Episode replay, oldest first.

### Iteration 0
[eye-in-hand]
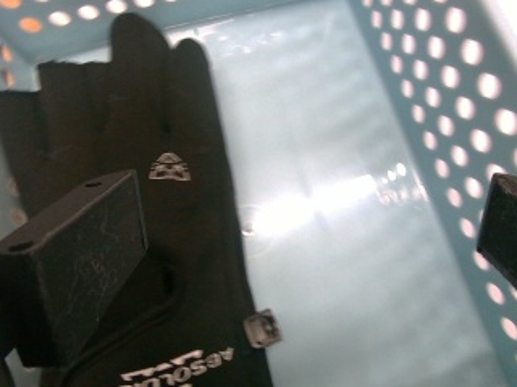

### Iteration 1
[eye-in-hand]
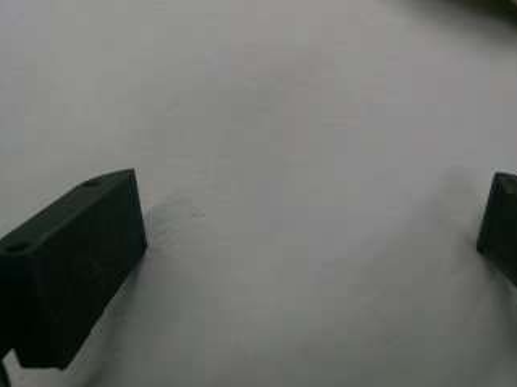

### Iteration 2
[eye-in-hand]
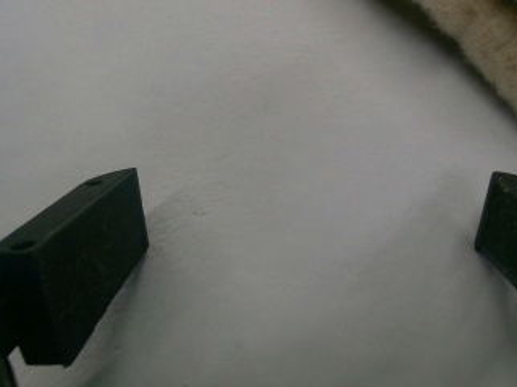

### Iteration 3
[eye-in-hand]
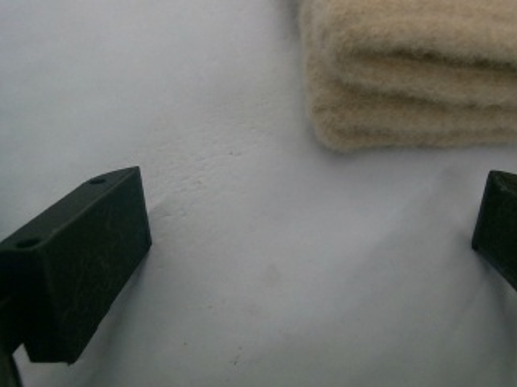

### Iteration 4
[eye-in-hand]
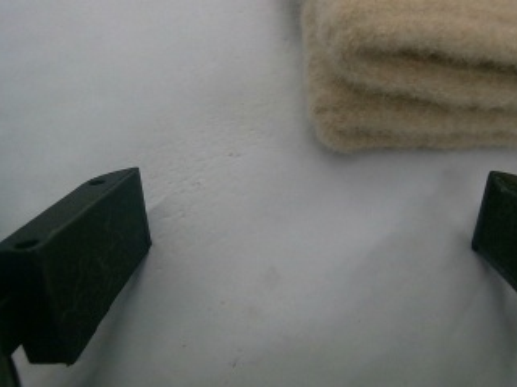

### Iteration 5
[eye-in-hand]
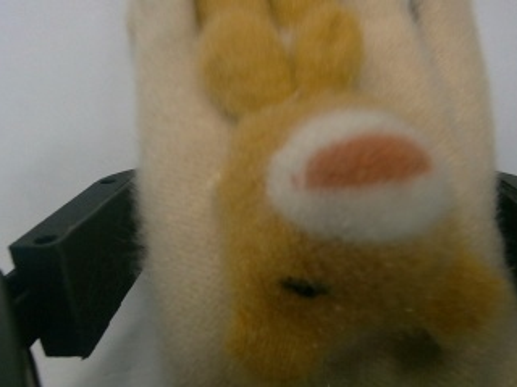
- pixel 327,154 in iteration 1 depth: 11 cm.
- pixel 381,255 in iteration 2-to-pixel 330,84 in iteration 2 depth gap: 3 cm.
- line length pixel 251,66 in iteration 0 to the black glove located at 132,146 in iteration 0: 8 cm.
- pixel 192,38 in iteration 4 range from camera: 13 cm.
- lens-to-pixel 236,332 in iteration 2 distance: 9 cm.
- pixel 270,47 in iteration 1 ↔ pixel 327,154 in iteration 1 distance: 5 cm.
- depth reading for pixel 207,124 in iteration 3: 12 cm.
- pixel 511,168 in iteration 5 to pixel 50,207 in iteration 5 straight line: 14 cm.
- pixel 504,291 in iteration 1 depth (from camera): 9 cm.
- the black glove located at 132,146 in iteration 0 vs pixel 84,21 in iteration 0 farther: Pixel 84,21 in iteration 0.
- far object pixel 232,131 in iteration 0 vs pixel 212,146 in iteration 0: Pixel 232,131 in iteration 0.
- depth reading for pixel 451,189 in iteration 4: 10 cm.
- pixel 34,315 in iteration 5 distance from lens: 7 cm.
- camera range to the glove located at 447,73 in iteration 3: 8 cm.
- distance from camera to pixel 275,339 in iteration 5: 6 cm.
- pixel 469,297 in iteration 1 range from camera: 9 cm.
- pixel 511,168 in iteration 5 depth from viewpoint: 10 cm.
